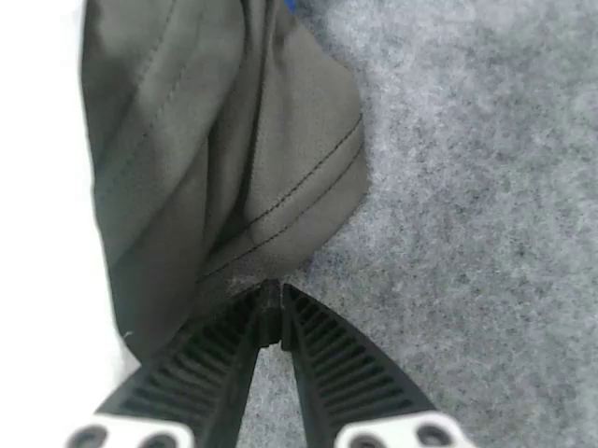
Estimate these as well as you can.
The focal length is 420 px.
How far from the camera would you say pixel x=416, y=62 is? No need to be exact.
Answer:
~14 centimeters.
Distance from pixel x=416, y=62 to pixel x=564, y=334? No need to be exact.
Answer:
~10 centimeters.
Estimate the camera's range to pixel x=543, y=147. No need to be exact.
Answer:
~14 centimeters.
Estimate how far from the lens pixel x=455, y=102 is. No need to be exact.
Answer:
~14 centimeters.
